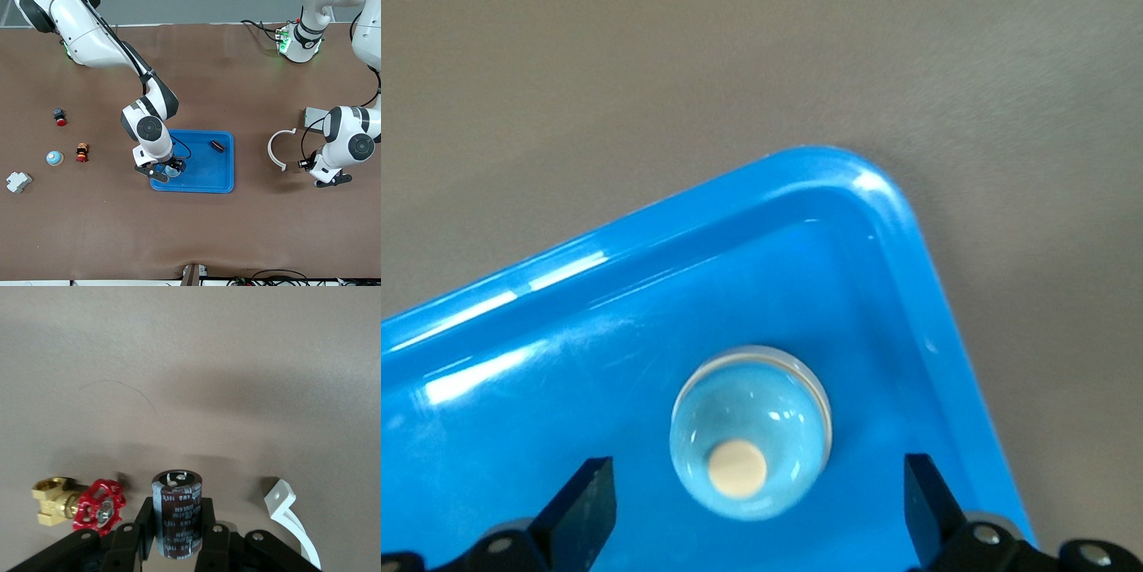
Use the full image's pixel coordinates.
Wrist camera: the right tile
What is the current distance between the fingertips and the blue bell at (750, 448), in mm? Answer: 6
